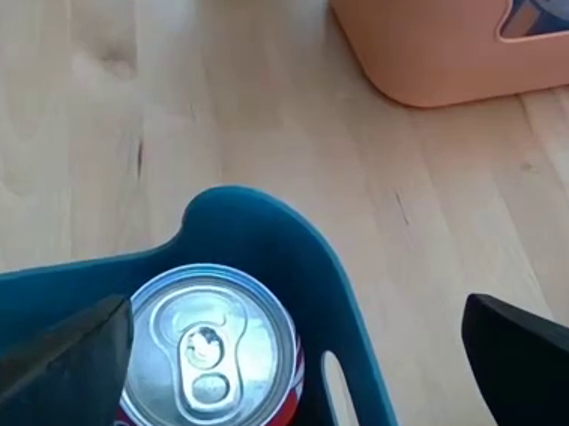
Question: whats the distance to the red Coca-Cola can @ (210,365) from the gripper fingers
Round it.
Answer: About 4 centimetres

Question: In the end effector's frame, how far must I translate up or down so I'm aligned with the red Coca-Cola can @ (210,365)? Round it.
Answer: 3 centimetres down

